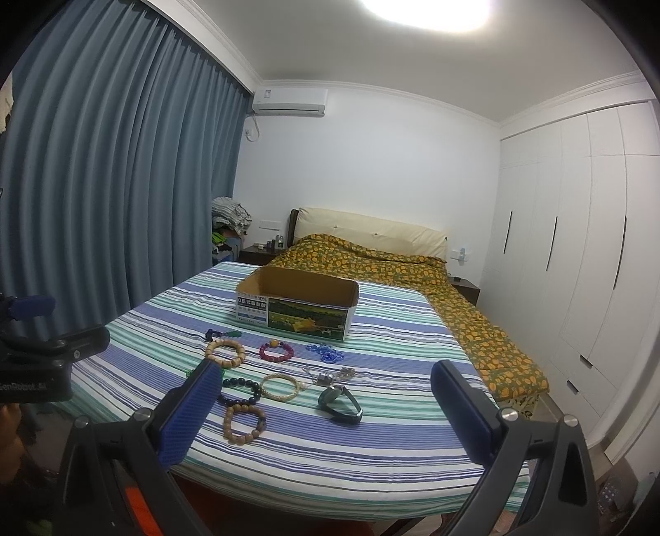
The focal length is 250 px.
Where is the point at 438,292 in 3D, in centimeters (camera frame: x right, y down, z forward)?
(98.7, 6.5, 205.2)

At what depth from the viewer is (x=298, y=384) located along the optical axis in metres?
0.412

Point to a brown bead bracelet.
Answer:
(244,423)

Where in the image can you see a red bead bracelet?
(276, 351)

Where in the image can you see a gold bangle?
[279, 386]

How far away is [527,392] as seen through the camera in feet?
2.721

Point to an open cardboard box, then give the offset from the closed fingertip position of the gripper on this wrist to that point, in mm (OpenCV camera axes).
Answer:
(297,303), offset (-62, 5, 438)

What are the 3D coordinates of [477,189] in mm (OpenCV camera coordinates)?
(1832, -1146, 2487)

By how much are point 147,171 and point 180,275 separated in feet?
3.053

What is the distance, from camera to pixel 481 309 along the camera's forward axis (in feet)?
8.509

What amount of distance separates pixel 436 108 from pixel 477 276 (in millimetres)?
2137

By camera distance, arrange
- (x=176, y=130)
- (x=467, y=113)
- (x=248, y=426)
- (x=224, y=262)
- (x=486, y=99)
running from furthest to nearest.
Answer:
(x=467, y=113) → (x=486, y=99) → (x=176, y=130) → (x=224, y=262) → (x=248, y=426)

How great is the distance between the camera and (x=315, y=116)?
243.3cm

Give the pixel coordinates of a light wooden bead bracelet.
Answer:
(225, 353)

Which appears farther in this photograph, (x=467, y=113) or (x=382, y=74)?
(x=467, y=113)

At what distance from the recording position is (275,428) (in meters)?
0.315

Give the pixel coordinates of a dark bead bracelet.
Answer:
(241,390)

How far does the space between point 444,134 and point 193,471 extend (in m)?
3.310

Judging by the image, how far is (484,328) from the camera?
4.534 feet

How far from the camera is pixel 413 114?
231.7cm

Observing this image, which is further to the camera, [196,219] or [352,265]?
[352,265]

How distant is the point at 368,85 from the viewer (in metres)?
2.251

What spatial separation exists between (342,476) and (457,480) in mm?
161
